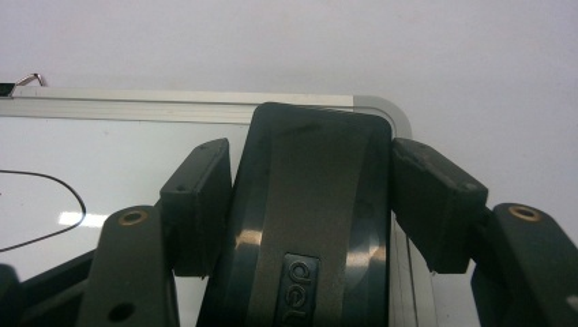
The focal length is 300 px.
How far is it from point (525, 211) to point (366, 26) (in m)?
0.148

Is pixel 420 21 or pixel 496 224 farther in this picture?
pixel 420 21

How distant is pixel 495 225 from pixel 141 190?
0.415 feet

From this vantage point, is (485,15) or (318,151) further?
(485,15)

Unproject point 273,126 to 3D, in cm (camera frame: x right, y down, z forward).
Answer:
(-0.5, -1.2, 9.4)

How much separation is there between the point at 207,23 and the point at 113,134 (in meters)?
0.092

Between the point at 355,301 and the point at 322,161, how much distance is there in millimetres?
38

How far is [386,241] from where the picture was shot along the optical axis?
0.256ft

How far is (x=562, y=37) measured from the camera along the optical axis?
0.174m

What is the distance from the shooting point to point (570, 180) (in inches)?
5.25

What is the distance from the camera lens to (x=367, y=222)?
0.080 m

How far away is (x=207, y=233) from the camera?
73 millimetres

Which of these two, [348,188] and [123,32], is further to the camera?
[123,32]

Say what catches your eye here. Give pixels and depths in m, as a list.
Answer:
- black board eraser [314, 205]: 0.081 m

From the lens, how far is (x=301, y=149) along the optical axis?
3.53 inches

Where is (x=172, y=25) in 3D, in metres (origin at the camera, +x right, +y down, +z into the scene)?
(-0.073, -0.086, 0.184)

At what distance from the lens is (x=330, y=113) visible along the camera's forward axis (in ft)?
0.311

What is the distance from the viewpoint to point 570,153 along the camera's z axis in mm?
140
